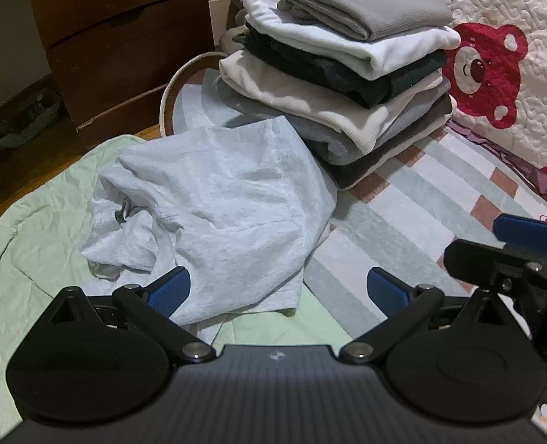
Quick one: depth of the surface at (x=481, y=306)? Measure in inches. 2.9 in.
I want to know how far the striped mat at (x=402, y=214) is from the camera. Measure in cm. 38.7 cm.
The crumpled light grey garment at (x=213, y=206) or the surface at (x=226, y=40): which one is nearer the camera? The crumpled light grey garment at (x=213, y=206).
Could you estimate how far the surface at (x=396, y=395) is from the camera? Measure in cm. 4.5 cm.
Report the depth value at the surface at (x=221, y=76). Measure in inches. 15.4 in.
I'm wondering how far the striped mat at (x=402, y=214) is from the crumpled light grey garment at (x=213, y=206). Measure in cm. 27.7 cm.
